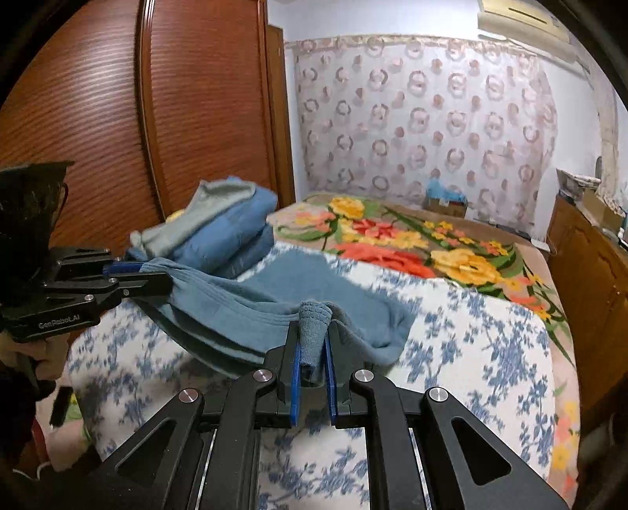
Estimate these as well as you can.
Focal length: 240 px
[request] distance camera the spot at x=103, y=204
(Unit: cm) Return JSON.
[reply] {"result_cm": 63.0}
[request] Find the depth of the spot at x=472, y=156. (Unit: cm) Return JSON.
[reply] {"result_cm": 156.9}
[request] Which sits in front relative to the camera, the spot at x=278, y=228 or the spot at x=163, y=267? Return JSON.
[reply] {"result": "spot at x=163, y=267"}
